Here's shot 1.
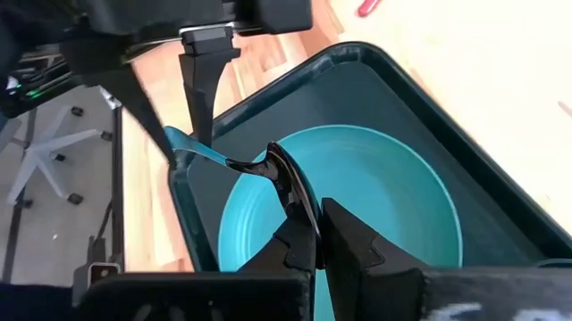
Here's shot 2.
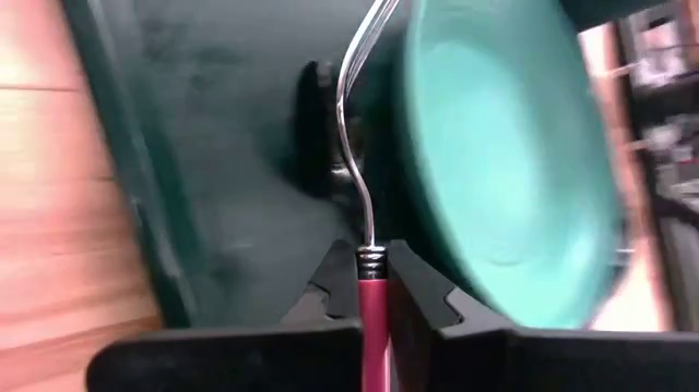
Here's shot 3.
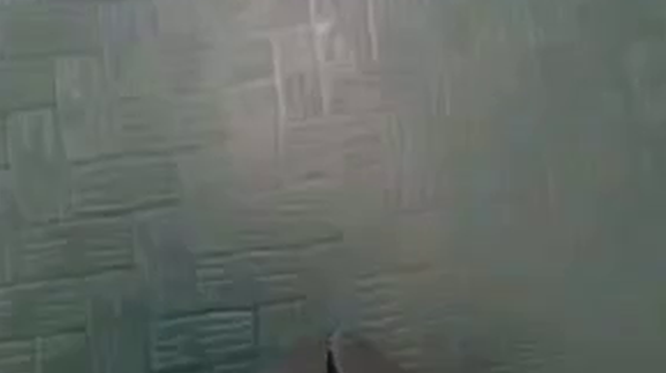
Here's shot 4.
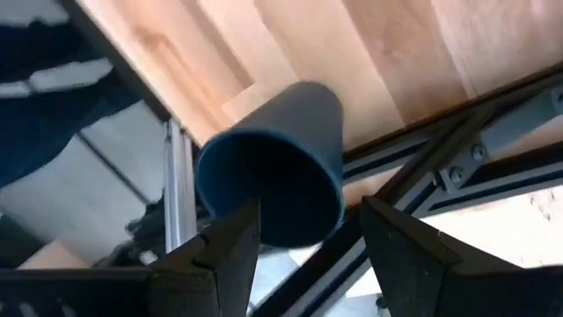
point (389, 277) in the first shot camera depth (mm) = 49
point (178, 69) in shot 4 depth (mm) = 241
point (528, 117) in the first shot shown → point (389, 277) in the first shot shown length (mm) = 378
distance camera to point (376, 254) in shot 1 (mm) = 65
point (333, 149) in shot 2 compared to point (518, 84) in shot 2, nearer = point (333, 149) in shot 2
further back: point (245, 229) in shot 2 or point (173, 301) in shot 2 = point (245, 229) in shot 2
